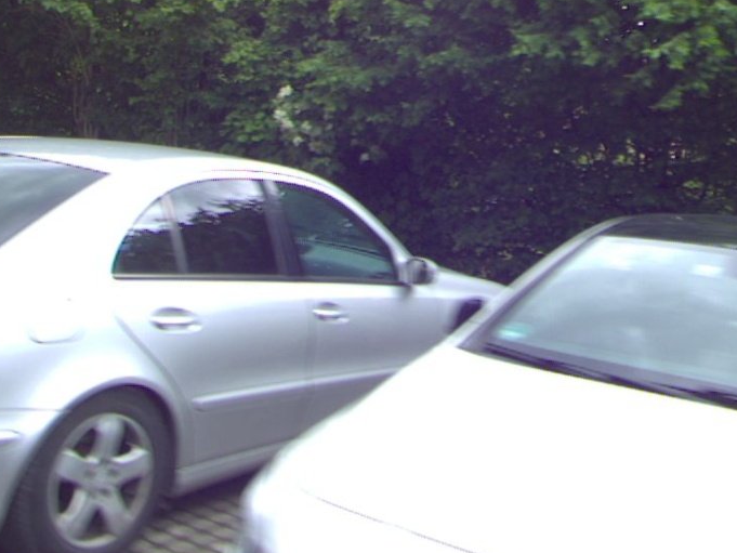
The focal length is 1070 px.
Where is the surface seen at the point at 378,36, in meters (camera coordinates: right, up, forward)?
(0.12, 2.66, 12.18)

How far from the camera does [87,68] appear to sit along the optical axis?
1615cm

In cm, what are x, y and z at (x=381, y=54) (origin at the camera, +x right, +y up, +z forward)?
(17, 258, 1280)

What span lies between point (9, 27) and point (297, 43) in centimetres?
553

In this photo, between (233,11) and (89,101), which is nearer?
(233,11)

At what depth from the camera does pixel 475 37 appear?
1131 cm

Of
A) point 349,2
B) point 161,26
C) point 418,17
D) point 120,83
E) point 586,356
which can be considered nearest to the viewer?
point 586,356

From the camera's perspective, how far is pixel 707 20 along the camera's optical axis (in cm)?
952

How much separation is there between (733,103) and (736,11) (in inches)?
52.2

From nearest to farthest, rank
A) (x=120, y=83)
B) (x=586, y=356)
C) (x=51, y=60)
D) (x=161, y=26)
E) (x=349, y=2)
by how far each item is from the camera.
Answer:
1. (x=586, y=356)
2. (x=349, y=2)
3. (x=161, y=26)
4. (x=120, y=83)
5. (x=51, y=60)

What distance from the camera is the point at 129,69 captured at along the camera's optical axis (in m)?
14.9

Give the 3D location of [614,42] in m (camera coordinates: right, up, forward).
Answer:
(2.35, 2.13, 9.95)

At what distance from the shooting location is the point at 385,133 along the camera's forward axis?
12113mm

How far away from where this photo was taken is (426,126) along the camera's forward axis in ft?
41.9

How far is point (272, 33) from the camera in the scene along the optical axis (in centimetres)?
1314

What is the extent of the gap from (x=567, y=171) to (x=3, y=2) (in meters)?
8.78

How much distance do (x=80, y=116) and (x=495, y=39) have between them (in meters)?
8.39

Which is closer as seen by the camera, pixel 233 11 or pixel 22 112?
pixel 233 11

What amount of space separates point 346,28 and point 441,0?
158 inches

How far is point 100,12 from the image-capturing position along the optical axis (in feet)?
51.3

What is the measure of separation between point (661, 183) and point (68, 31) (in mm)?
8435

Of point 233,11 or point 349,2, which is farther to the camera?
point 233,11

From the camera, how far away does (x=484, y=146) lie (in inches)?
486
